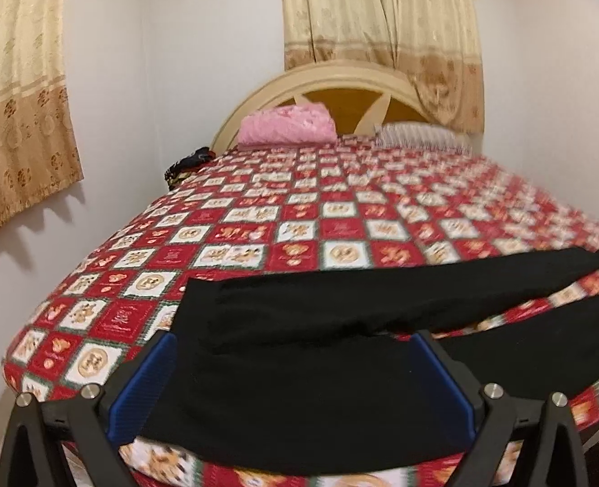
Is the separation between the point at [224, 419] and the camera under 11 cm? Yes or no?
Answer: No
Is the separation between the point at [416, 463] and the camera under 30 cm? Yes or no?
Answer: Yes
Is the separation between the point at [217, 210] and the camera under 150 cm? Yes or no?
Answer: Yes
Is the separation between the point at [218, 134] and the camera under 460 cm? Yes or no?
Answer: Yes
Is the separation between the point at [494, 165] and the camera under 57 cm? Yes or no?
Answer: No
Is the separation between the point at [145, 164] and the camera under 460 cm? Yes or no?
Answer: Yes
